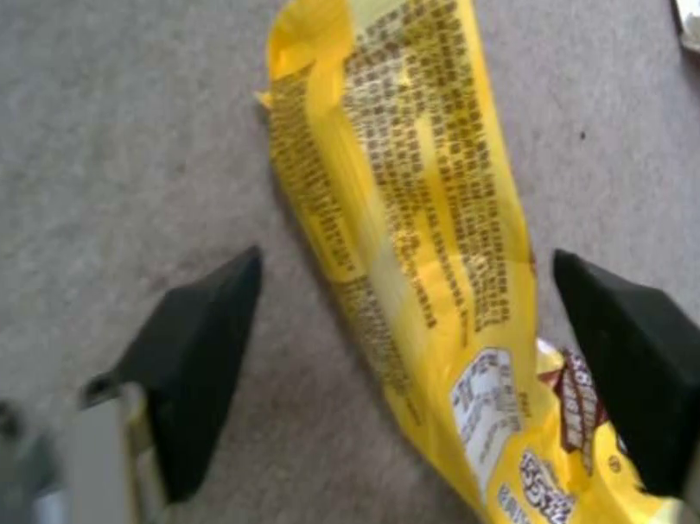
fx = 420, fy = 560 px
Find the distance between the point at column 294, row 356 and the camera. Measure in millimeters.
That's 129 mm.

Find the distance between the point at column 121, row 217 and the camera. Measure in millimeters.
That's 115 mm.

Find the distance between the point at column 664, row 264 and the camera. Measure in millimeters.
That's 185 mm.

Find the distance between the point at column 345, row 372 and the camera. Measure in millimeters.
That's 135 mm.

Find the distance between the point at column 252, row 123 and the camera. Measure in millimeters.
That's 128 mm.

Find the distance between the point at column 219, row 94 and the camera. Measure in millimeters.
That's 126 mm.

